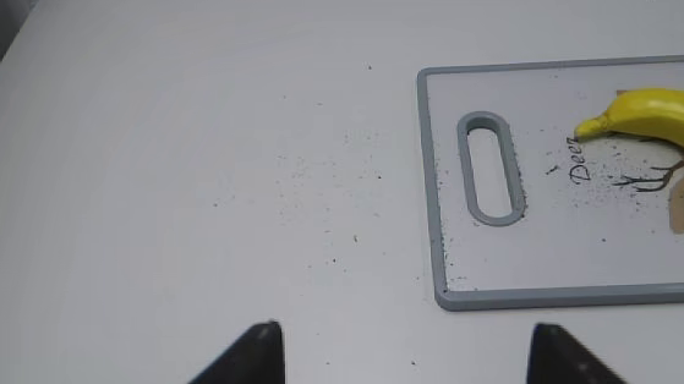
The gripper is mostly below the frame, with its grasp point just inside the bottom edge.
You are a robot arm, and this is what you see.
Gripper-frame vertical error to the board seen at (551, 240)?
Down: 84 mm.
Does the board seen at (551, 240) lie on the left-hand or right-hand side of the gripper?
Right.
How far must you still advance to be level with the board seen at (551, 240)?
Approximately 260 mm.
